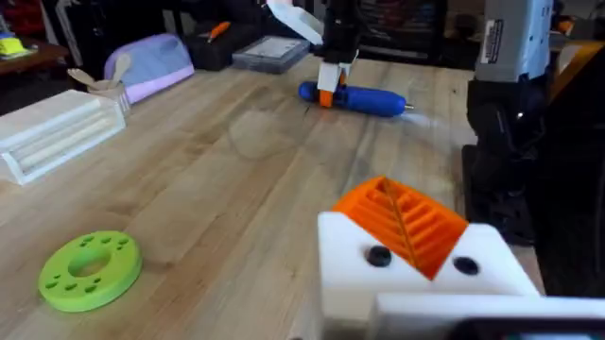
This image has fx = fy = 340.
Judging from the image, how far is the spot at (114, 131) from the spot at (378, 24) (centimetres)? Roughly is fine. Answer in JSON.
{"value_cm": 162}
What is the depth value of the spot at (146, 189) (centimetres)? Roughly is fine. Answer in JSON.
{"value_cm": 48}
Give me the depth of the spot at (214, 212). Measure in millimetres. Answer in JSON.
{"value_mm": 438}
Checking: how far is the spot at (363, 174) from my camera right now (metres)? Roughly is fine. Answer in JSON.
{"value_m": 0.51}
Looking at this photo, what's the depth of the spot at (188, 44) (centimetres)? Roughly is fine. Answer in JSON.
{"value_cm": 84}
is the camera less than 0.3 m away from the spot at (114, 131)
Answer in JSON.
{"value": false}
